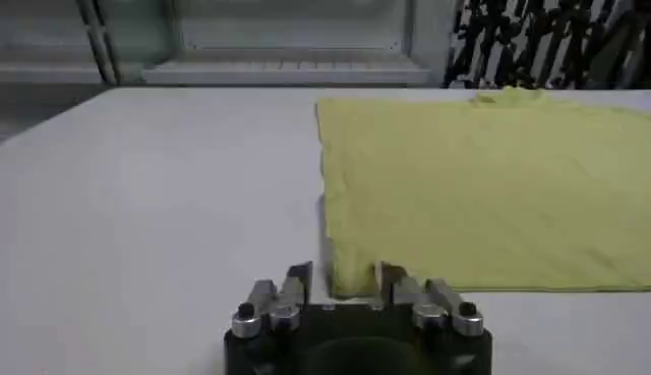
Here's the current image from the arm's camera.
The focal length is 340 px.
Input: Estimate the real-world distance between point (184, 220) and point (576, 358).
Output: 27.7 cm
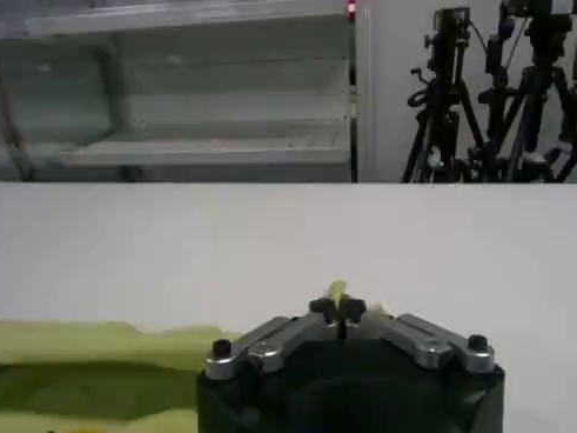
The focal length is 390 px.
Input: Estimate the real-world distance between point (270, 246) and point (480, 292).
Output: 22.4 cm
